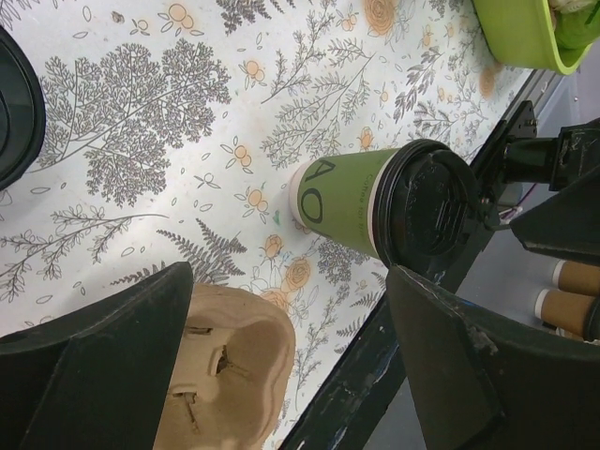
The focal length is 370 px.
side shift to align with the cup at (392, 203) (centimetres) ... 5.9 to the right
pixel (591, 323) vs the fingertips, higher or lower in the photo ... lower
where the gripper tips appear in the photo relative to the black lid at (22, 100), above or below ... below
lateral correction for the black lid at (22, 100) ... left
